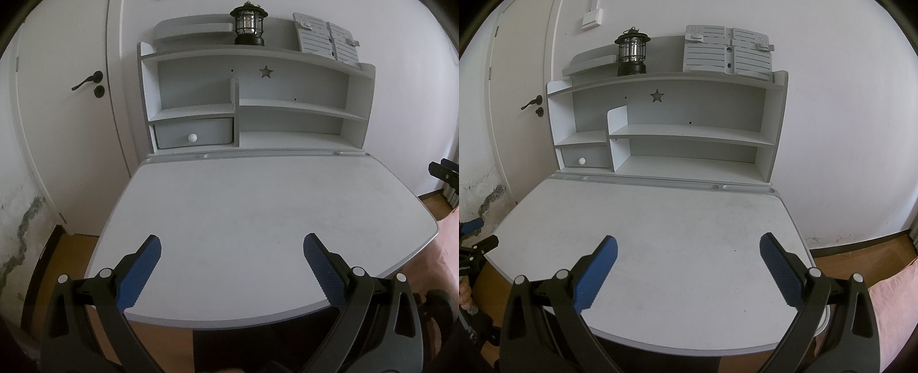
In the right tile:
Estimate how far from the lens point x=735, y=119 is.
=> Its depth is about 21.7 inches.
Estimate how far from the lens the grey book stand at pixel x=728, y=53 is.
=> Its depth is about 15.4 inches.
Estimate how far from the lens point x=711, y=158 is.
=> Its depth is about 24.9 inches.
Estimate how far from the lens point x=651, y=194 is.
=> Its depth is about 17.1 inches.
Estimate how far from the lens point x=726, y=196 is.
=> Its depth is about 17.2 inches.
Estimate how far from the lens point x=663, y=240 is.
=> Its depth is about 12.3 inches.
